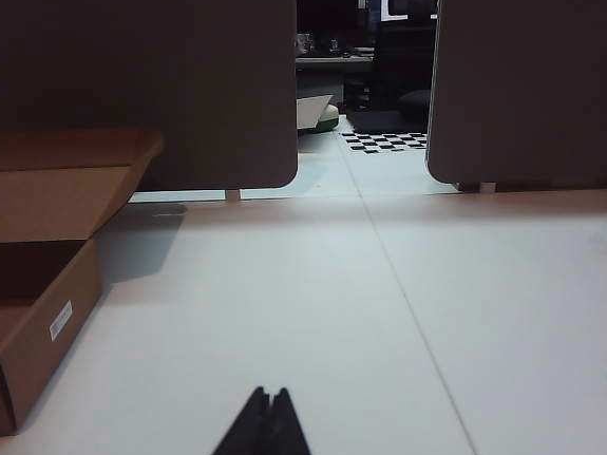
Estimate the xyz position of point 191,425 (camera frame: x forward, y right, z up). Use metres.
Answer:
(0.333, -0.076, -0.135)

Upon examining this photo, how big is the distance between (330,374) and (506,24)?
540 mm

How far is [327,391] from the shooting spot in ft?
1.18

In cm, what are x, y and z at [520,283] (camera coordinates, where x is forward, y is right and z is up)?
(49.9, 22.8, -5.9)

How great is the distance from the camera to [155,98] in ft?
2.19

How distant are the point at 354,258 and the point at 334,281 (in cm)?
6.0

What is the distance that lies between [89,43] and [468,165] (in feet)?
1.84

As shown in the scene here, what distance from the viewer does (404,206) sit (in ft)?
2.34

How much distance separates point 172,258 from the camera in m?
0.57

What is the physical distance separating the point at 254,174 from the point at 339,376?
0.41m

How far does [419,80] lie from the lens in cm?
289.2

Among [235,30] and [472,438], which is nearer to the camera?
[472,438]

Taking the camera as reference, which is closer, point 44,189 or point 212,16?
point 44,189

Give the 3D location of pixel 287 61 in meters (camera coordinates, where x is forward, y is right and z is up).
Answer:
(0.655, -0.021, 0.226)

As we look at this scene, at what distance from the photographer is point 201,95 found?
0.67 m

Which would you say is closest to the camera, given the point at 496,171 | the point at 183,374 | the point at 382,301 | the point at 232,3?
the point at 183,374

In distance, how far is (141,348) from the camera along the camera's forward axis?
1.348 ft

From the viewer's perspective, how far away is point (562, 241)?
590 millimetres

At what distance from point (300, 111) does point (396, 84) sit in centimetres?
197.4

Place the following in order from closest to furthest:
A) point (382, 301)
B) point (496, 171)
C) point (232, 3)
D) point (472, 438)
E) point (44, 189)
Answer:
point (472, 438) → point (382, 301) → point (44, 189) → point (232, 3) → point (496, 171)

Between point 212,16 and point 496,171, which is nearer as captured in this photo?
point 212,16

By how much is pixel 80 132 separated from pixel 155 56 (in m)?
0.14

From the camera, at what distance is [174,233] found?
0.63 meters
